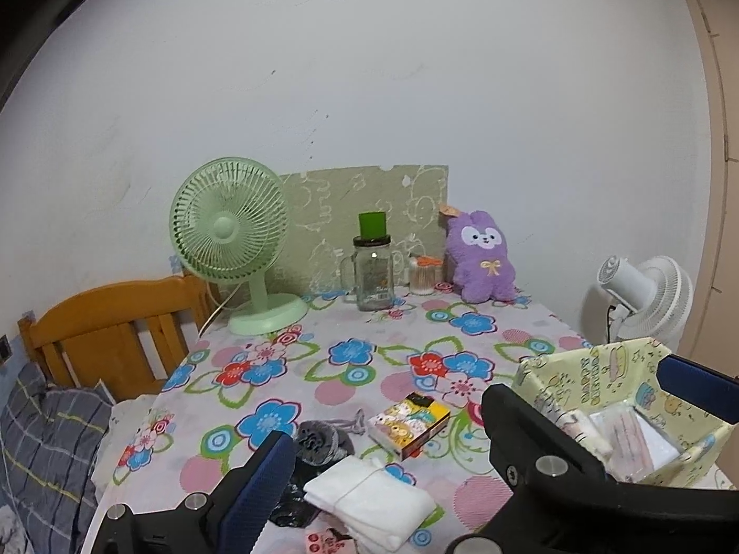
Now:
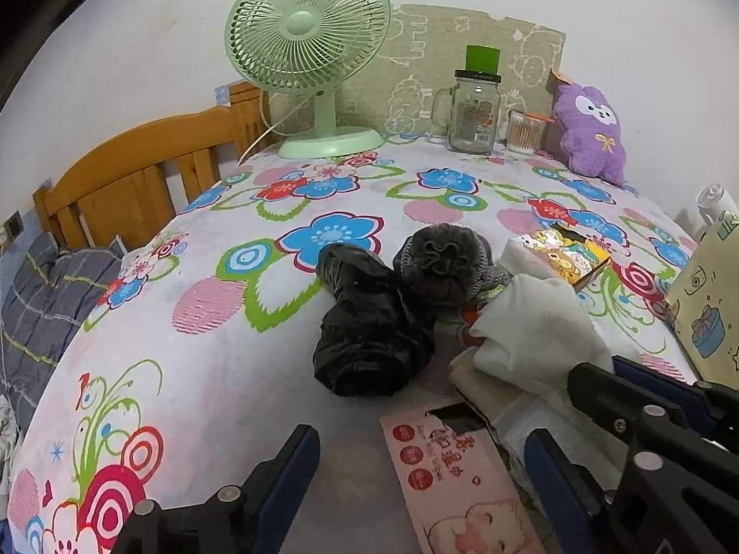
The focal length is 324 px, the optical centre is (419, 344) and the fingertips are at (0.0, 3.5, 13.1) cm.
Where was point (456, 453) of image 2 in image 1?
[334, 549]
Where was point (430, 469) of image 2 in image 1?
out of view
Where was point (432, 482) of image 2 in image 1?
out of view
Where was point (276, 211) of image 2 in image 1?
[231, 398]
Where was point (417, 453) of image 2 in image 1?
[317, 547]
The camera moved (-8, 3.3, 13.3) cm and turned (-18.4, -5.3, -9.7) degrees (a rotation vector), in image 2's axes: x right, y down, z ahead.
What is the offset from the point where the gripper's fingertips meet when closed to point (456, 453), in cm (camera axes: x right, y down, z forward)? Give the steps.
Same point in image 1: (334, 549)
Lens distortion: too large to triangulate
Depth by eye ≈ 11.9 cm
Right of the camera ≈ 1.4 cm
Down from the camera ≈ 4.2 cm
From the fingertips = (right, down, depth) − fingertips = (1.4, 4.2, 11.9) − (0.0, 3.5, 13.1) = (1.4, 0.7, -1.2) cm
Would the fingertips close on that exact spot? yes
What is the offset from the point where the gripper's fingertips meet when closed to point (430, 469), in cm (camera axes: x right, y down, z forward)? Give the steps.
Same point in image 1: out of view, so can't triangulate
Depth by eye ≈ 11.5 cm
Right of the camera ≈ 0.4 cm
Down from the camera ≈ 4.7 cm
From the fingertips = (right, down, depth) − fingertips = (0.4, 4.7, 11.5) − (0.0, 3.5, 13.1) = (0.4, 1.2, -1.6) cm
Would the fingertips close on that exact spot? yes
